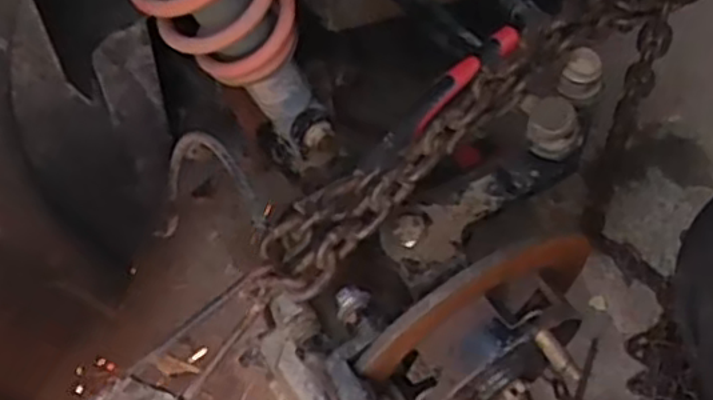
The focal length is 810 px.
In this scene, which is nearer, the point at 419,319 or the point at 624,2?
the point at 419,319

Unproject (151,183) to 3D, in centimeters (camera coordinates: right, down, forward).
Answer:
(-16.4, -1.4, 66.4)

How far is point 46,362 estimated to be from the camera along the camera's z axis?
65.8 cm

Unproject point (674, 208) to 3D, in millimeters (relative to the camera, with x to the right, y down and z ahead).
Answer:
(353, 9, 872)

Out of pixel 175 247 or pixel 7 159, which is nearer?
pixel 7 159

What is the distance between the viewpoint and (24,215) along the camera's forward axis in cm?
56.4

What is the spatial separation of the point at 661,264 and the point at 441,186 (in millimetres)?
339

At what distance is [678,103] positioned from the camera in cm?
93.3

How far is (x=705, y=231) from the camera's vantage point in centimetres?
43.5

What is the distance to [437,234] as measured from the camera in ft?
1.76

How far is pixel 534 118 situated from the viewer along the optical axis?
20.44 inches

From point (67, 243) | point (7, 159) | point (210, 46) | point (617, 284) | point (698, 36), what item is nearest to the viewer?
point (210, 46)

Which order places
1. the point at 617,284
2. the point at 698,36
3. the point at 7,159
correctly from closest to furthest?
the point at 7,159 < the point at 617,284 < the point at 698,36

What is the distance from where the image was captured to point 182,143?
591 mm

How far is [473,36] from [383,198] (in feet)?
0.46

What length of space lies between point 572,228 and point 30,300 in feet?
1.85

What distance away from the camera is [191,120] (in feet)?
2.28

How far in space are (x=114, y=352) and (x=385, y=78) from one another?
1.402 ft

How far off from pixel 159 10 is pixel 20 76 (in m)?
0.12

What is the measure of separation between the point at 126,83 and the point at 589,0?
0.32 metres

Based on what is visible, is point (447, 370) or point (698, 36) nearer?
point (447, 370)

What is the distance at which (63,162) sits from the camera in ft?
1.89

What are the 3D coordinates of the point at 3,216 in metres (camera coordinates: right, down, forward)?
(-0.231, 0.011, 0.548)
